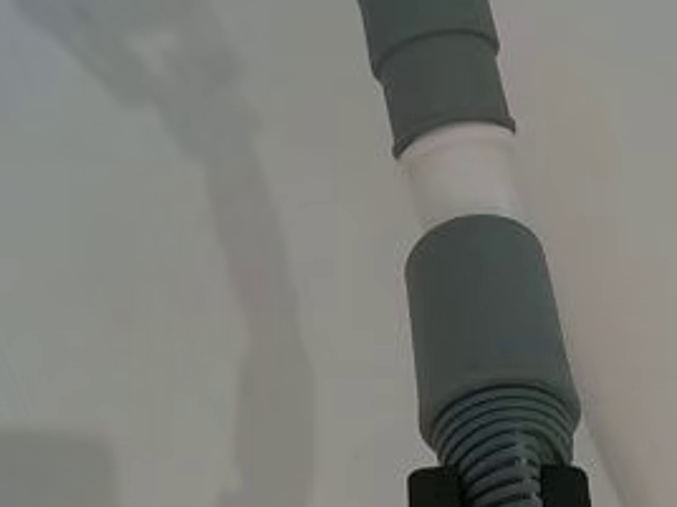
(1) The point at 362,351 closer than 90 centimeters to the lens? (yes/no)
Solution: Yes.
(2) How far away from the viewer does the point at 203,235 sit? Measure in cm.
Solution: 33.4 centimeters.
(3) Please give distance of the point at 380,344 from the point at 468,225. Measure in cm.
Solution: 16.9 centimeters.
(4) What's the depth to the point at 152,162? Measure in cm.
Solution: 34.0 centimeters.
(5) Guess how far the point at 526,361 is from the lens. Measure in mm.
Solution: 168 millimeters.
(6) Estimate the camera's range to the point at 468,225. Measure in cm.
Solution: 18.3 centimeters.
